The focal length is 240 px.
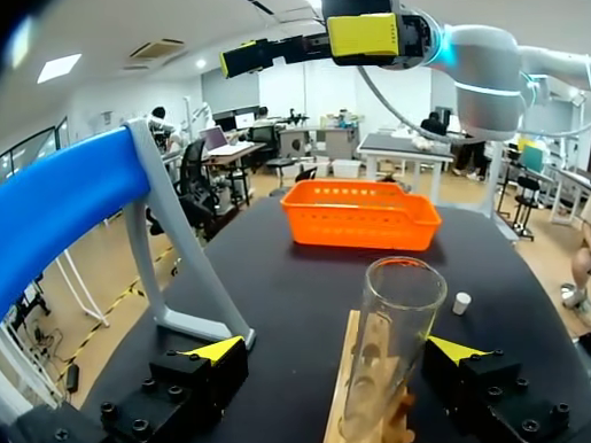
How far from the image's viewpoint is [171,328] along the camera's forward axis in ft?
0.967

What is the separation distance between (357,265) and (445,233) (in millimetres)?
241

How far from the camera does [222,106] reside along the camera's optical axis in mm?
5459

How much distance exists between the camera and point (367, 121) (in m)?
4.595

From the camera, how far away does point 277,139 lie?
13.709 feet

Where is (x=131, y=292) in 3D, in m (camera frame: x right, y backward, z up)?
(-1.368, -1.602, -0.509)

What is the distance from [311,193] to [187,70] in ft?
18.956

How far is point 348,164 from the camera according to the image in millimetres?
3544

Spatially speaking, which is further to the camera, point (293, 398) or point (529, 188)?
point (529, 188)

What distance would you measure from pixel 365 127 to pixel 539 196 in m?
3.667

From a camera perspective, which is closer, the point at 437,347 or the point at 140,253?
the point at 437,347

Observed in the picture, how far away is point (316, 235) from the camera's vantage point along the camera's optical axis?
456 millimetres

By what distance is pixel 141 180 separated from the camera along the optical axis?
18.1 centimetres

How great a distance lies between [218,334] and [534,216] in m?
3.870

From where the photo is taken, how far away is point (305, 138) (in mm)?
3813

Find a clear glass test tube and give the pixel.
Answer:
(396, 321)

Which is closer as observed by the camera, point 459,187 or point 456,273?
point 456,273

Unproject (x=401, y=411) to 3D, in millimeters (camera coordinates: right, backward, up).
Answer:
(78, -133, -147)
